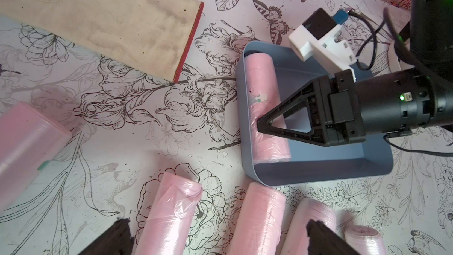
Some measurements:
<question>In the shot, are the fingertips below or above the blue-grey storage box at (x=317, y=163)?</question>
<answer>below</answer>
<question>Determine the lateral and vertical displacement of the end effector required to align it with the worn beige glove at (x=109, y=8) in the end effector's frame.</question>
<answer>133 mm left and 107 mm up</answer>
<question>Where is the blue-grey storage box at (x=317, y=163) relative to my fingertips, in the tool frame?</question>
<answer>157 mm right, 96 mm down and 178 mm forward</answer>
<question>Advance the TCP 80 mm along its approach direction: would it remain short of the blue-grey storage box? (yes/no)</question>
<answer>yes</answer>
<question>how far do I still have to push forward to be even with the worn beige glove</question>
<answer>194 mm</answer>
